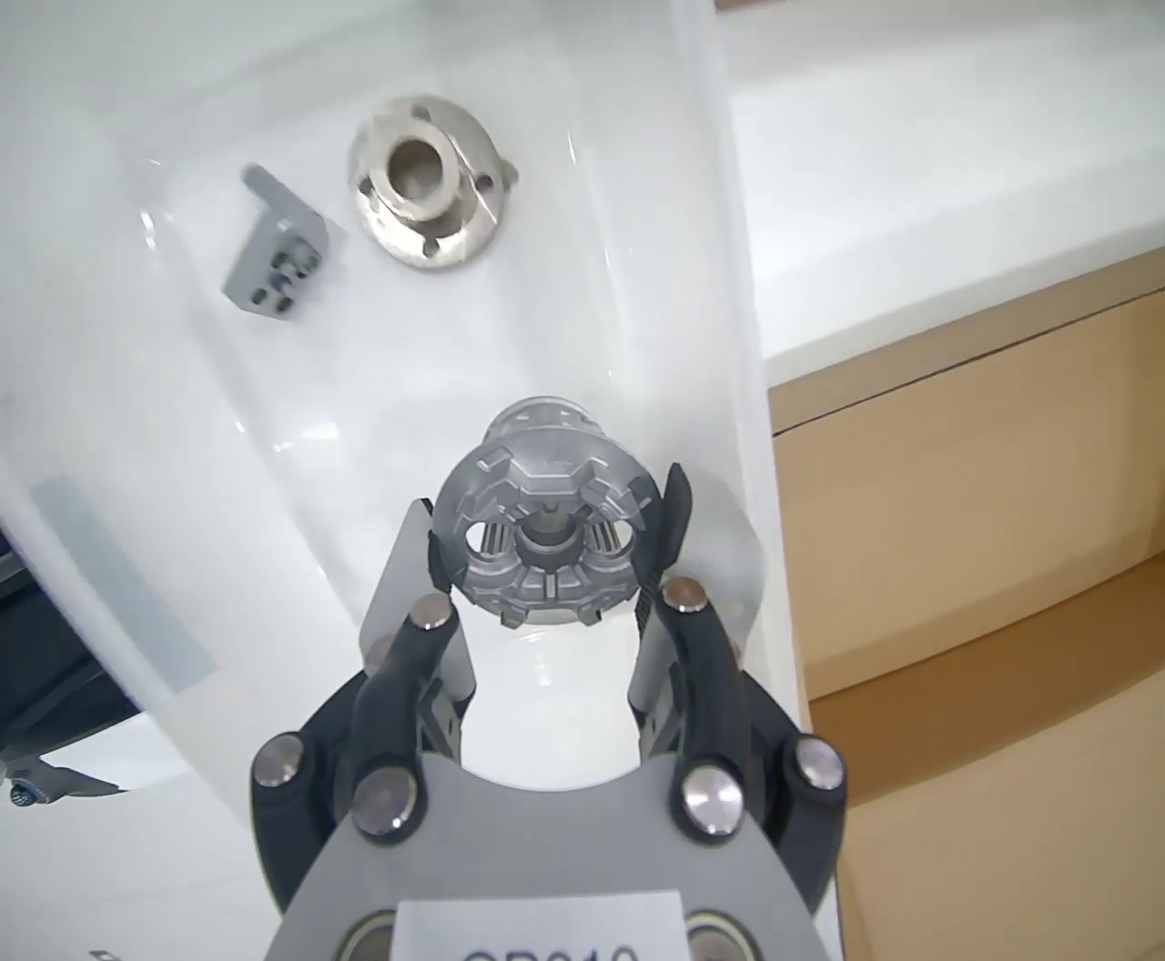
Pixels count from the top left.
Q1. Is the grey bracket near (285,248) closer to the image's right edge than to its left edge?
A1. no

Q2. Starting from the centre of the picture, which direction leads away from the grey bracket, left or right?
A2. right

